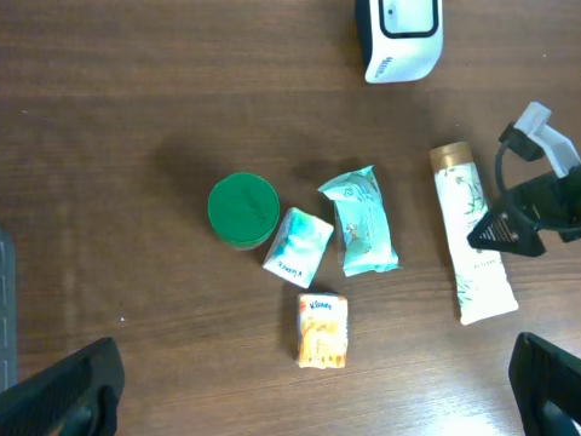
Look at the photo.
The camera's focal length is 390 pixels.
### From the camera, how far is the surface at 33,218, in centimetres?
42.2

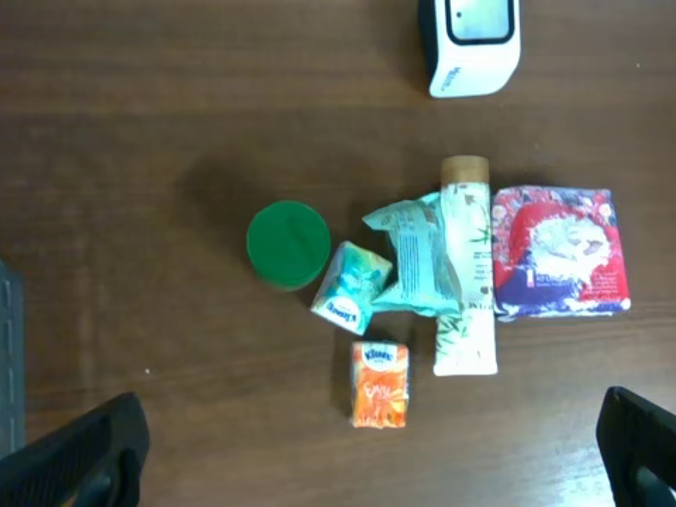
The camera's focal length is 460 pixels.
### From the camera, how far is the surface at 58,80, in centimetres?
45.2

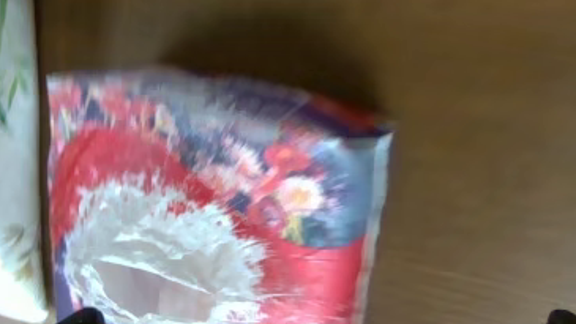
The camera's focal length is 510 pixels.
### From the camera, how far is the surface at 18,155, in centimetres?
26.6

